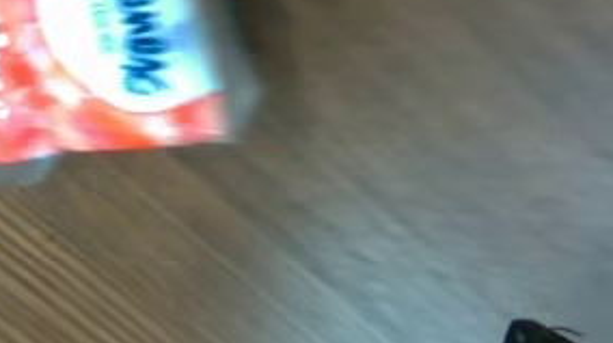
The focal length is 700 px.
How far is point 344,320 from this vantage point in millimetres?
178

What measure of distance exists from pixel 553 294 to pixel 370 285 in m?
0.038

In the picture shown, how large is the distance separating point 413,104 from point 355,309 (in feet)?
0.186

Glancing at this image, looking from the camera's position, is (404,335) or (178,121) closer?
(178,121)

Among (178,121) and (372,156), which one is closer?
(178,121)

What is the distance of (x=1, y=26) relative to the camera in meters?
0.107

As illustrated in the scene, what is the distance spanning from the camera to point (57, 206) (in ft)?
0.562

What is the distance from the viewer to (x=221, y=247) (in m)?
0.171

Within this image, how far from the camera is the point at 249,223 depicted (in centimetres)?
16.5

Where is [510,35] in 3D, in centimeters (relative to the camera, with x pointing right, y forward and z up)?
(3.5, 13.3, 2.5)

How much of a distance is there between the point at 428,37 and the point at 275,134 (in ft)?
0.122

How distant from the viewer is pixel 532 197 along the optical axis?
15.1 centimetres

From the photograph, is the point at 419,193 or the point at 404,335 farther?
the point at 404,335

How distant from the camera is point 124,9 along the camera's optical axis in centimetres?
10.3

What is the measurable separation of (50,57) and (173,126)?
2.3 centimetres

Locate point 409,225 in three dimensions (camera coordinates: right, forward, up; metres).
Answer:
(0.021, 0.160, -0.011)

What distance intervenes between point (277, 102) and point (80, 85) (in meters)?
0.048

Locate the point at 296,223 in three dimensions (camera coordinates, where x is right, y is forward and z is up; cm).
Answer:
(-0.3, 16.4, -1.1)

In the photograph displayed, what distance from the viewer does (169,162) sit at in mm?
159

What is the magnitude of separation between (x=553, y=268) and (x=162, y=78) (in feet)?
0.313

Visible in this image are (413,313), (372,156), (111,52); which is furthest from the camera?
(413,313)

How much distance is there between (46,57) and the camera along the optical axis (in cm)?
10.8

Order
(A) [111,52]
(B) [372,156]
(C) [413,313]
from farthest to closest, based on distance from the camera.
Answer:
(C) [413,313]
(B) [372,156]
(A) [111,52]
